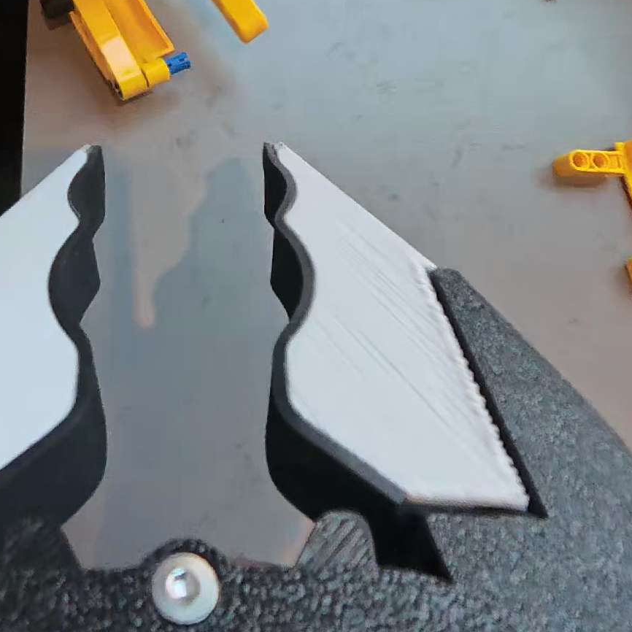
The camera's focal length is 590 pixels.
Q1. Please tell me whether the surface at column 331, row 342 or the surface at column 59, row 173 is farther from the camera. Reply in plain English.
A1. Of the surface at column 331, row 342 and the surface at column 59, row 173, the more remote from the camera is the surface at column 59, row 173.

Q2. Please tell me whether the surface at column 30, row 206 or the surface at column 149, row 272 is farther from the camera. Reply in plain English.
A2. Of the surface at column 30, row 206 and the surface at column 149, row 272, the more remote from the camera is the surface at column 149, row 272.

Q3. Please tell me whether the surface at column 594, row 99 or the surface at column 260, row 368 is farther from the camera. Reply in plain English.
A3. Of the surface at column 594, row 99 and the surface at column 260, row 368, the more remote from the camera is the surface at column 594, row 99.

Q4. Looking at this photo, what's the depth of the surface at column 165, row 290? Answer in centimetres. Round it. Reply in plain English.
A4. Along the camera's viewing axis, the surface at column 165, row 290 is 17cm out.

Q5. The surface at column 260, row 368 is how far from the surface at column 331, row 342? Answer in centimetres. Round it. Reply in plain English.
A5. In the real scene, the surface at column 331, row 342 and the surface at column 260, row 368 are separated by 10cm, point to point.

